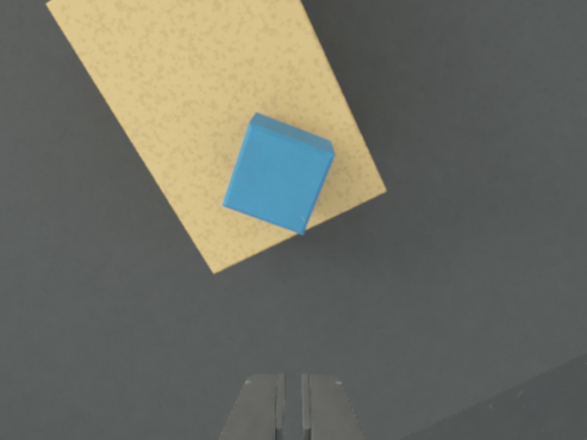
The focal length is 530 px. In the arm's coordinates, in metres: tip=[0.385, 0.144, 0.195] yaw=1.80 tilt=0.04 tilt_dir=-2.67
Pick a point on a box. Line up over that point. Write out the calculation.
Box: at (208, 92)
Where the gripper would land: (297, 227)
Error right in the image ≈ -0.036 m
Error up in the image ≈ 0.044 m
Image right, in the arm's axes = (cos(yaw), sin(yaw)) = (cos(1.80), sin(1.80)) = (-0.227, 0.974)
Image up, in the arm's axes = (-sin(yaw), cos(yaw)) = (-0.974, -0.227)
Move = error right × image right + error up × image up = -0.036 × (-0.227, 0.974) + 0.044 × (-0.974, -0.227) = (-0.035, -0.045) m
Target = tip + move = (0.385, 0.144) + (-0.035, -0.045) = (0.350, 0.099) m
Distance to move = √((-0.035)² + (-0.045)²) = 0.057 m
Lined up before the move (within 0.02 m)? 0.057 ≥ 0.02, so no
